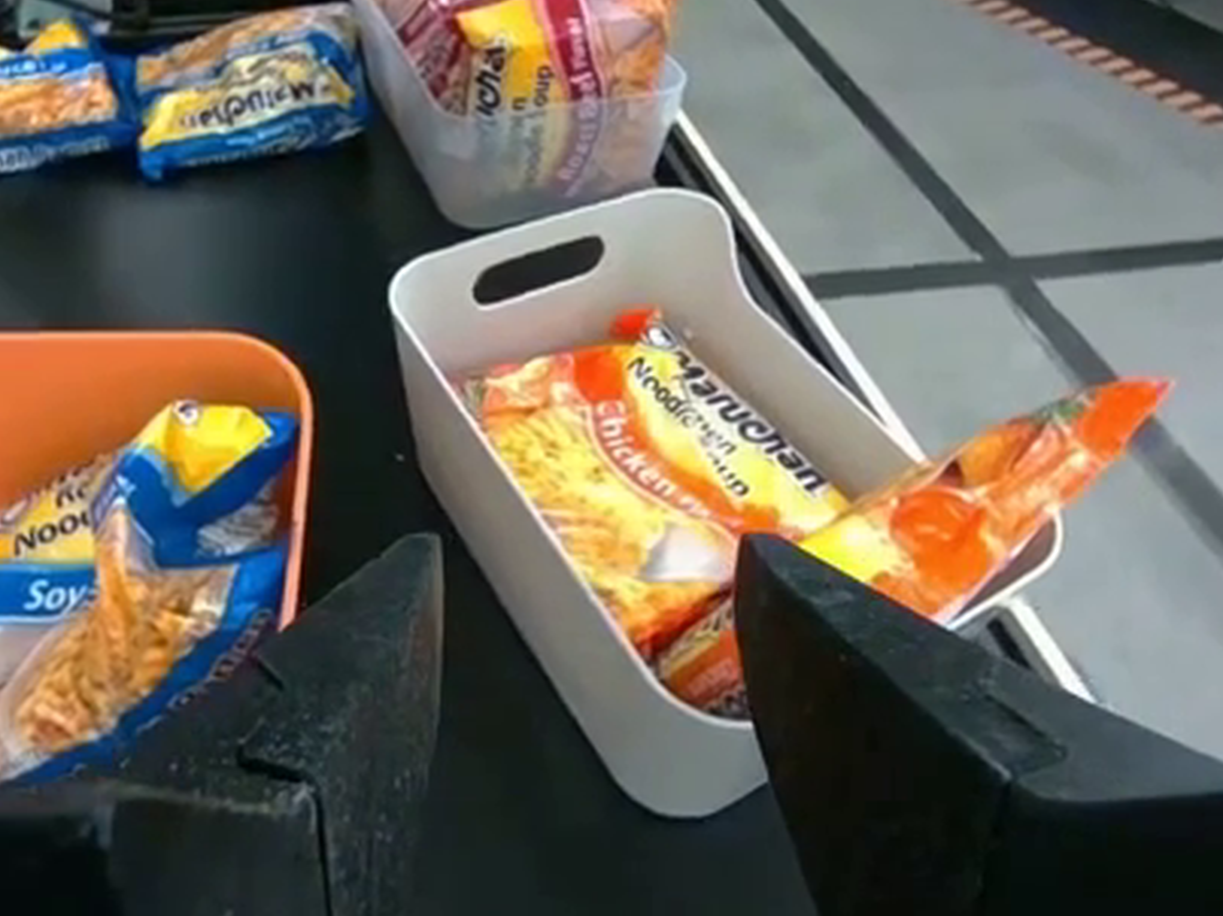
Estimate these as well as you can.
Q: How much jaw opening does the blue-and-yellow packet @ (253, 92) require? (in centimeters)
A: Around 11.4 cm, I'd say.
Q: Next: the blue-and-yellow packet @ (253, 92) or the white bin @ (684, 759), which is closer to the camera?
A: That's the white bin.
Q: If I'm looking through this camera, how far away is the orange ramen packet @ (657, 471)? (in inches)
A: Its depth is about 13.3 in.
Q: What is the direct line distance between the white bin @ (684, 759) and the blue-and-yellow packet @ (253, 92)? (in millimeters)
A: Somewhere around 407 mm.
